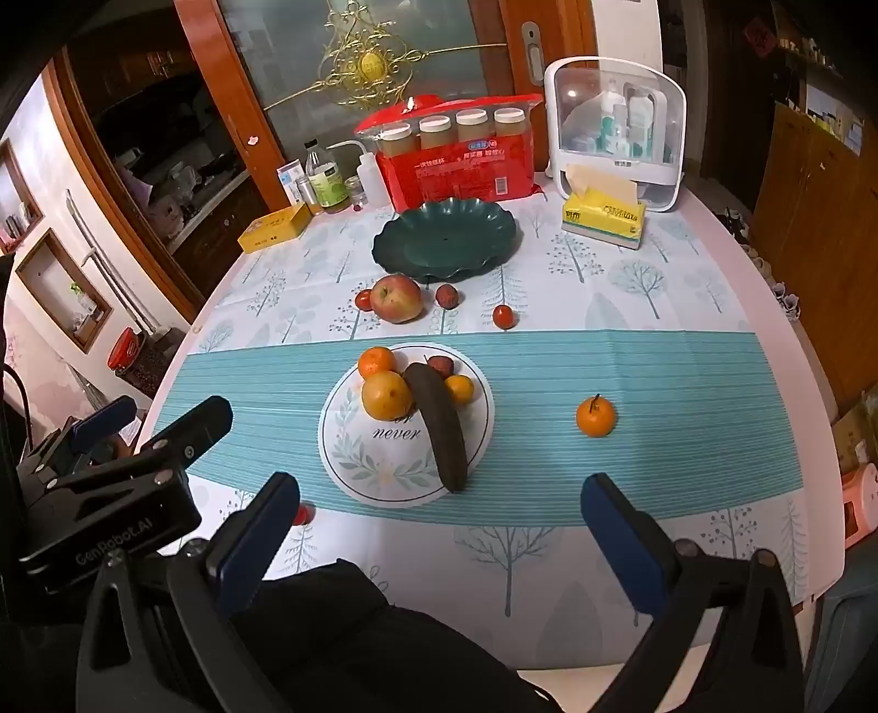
[request] Tapping the blackened banana on its left side as the camera sees it: will that move the blackened banana away from the loose tangerine at x=596, y=416?
[A] yes [B] no
[reply] B
[request] After a horizontal flip of the picture, which one should I tell a viewer is the rightmost, the loose tangerine at x=596, y=416 or the blackened banana?
[A] the loose tangerine [B] the blackened banana
[reply] B
[request] If the photo were a map with north at the top, would the blackened banana be north of the apple?
[A] no [B] yes
[reply] A
